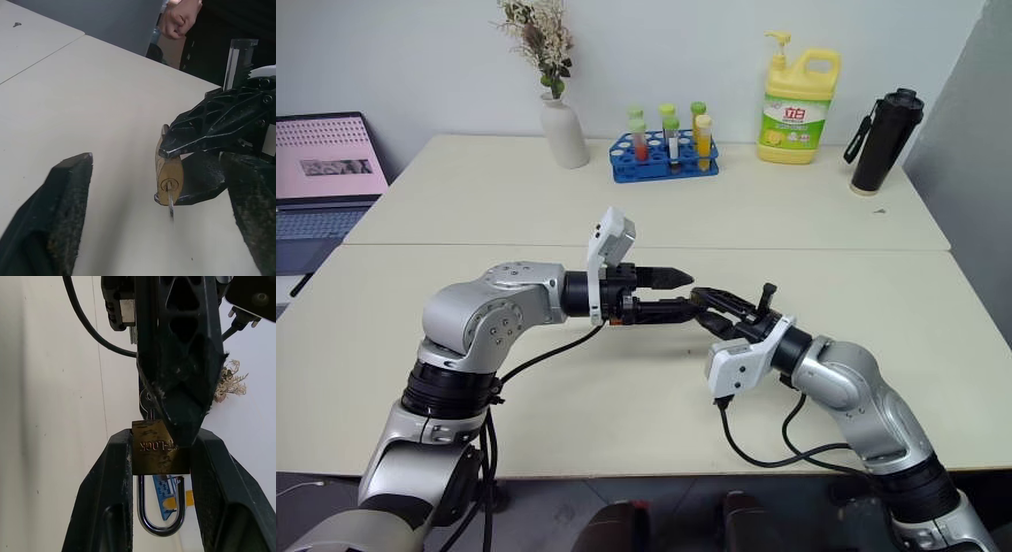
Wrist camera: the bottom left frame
**Next: the brass padlock @ (x=156, y=452) or the surface at (x=15, y=341), which is closer to the camera?**
brass padlock @ (x=156, y=452)

**Depth of the surface at (x=74, y=511) from the viewer, in mm? Number only.**
61

**What depth does the camera see the surface at (x=212, y=510) at, in mm? Number only.**
65

**What's the camera depth reading for the surface at (x=20, y=426), in mm? Number only.**
201

